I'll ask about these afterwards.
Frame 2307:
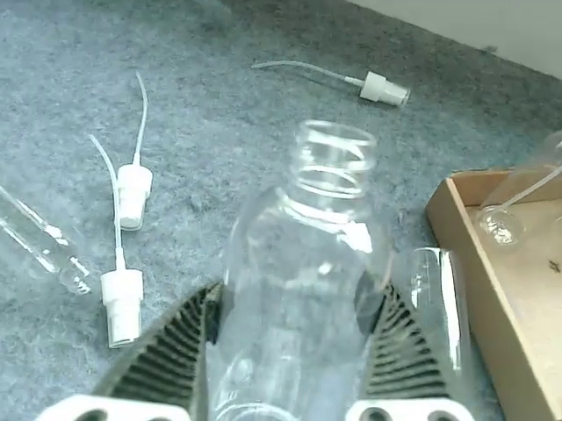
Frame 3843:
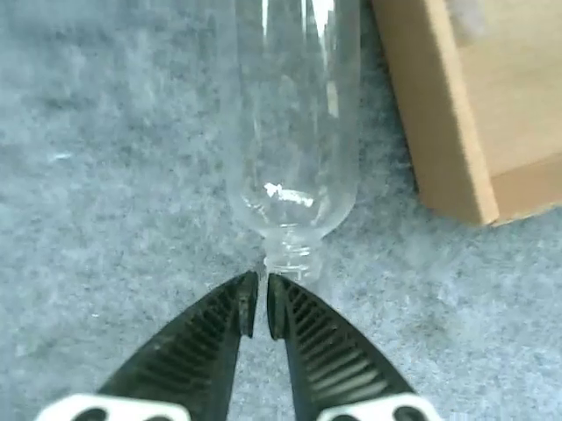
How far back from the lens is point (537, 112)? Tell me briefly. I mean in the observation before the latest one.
0.383 m.
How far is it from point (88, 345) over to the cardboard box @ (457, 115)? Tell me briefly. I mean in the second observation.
roughly 0.148 m
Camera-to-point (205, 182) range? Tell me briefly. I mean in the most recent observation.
Close to 0.143 m.
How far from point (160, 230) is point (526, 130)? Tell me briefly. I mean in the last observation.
The distance is about 0.142 m.
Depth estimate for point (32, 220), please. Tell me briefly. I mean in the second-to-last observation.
Around 0.268 m.
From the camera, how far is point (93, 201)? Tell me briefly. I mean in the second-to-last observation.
That's 0.281 m.
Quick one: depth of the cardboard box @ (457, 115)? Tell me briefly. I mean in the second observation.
0.105 m.
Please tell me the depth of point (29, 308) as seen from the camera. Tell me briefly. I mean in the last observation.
Point (29, 308) sits about 0.144 m away.
